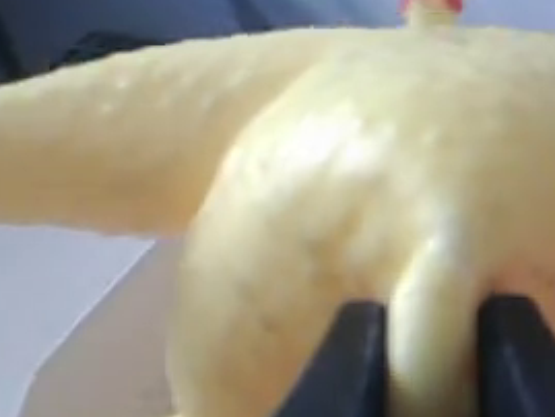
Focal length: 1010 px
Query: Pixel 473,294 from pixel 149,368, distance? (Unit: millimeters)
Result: 401
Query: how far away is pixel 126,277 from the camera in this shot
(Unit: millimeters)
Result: 500
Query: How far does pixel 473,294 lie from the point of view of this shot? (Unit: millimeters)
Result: 122
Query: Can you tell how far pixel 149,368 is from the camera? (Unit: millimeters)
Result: 510
